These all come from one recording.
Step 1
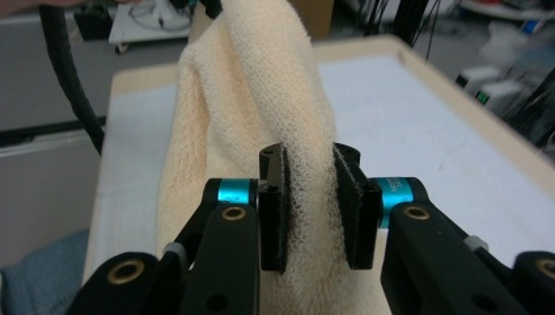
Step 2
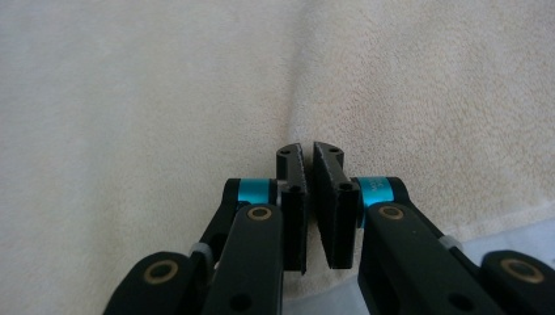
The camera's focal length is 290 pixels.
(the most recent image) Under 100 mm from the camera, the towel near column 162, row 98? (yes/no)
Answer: No
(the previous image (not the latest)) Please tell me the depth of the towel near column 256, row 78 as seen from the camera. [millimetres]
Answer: 118
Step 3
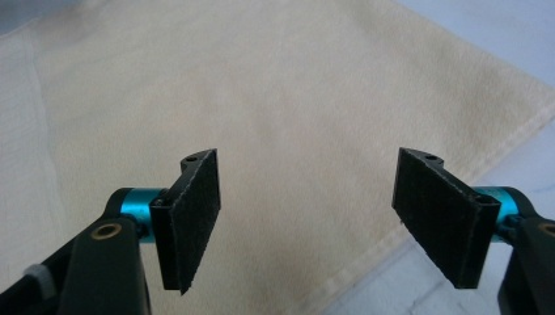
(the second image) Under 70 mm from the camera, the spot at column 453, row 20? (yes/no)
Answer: No
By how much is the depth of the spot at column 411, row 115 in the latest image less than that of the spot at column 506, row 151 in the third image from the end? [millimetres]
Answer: 204
